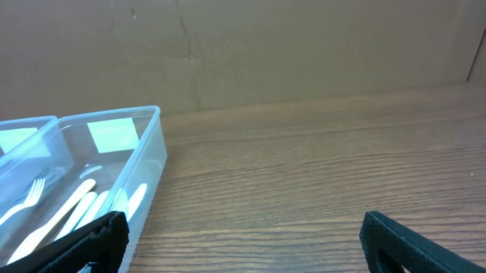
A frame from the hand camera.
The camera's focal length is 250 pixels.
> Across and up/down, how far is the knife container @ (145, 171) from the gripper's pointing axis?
13.3 cm to the left and 11.5 cm down
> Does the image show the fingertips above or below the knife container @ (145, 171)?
below
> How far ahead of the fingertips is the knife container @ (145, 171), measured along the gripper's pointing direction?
~21.6 cm
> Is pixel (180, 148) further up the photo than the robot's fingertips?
yes
